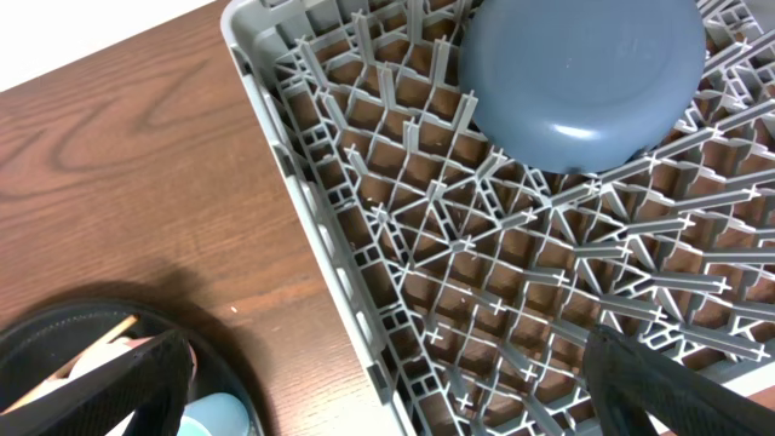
- Which direction, left or right, aligns the end effector with the grey rack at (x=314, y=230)?
- Left
- Tell me which way, left or right, the TCP should go for the dark-blue bowl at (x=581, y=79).
- Right
- How much left-right adjustment before the fingers are lined up with the light-blue cup? Roughly is fine.
- Left 14 centimeters
- In the direction the gripper is pointing, how far off is the light-blue cup? Roughly is fine.
- 16 centimeters
- What's the approach-axis offset to the grey rack from the fingertips? Roughly is fine.
- 21 centimeters
- How far does the TCP still need to travel forward to reach the level of the dark-blue bowl? Roughly is fine.
- 25 centimeters
